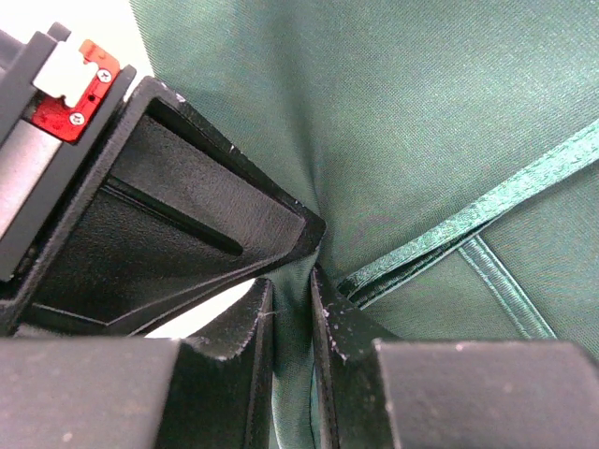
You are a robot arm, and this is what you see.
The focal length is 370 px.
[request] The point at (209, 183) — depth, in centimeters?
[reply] 9.8 cm
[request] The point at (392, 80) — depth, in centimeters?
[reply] 11.0 cm
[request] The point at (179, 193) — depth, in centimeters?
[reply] 9.3 cm
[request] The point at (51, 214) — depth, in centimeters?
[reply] 7.1 cm
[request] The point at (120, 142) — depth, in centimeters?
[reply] 7.4 cm
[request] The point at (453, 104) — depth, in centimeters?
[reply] 10.4 cm
